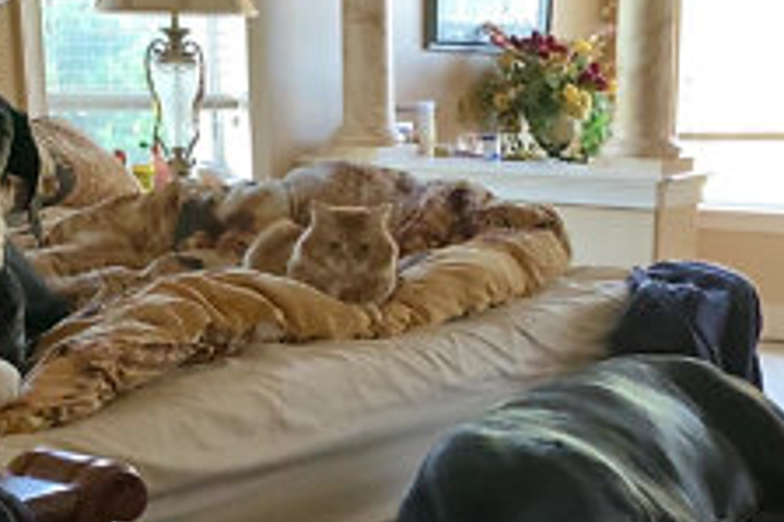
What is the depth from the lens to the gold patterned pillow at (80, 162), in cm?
372.5
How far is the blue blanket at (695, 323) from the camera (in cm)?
290.2
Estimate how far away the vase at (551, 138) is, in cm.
565.2
